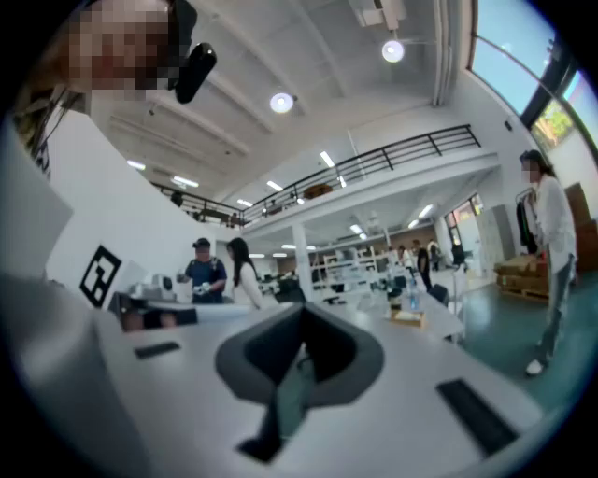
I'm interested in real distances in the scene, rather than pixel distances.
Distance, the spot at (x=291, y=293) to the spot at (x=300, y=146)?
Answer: 14.6 feet.
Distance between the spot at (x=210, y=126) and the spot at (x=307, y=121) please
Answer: 11.5 feet.
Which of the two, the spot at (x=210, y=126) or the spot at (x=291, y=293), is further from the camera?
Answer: The spot at (x=210, y=126).
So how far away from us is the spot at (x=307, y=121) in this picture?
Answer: 13.4 feet.
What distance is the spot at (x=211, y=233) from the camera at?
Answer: 8.6 feet.
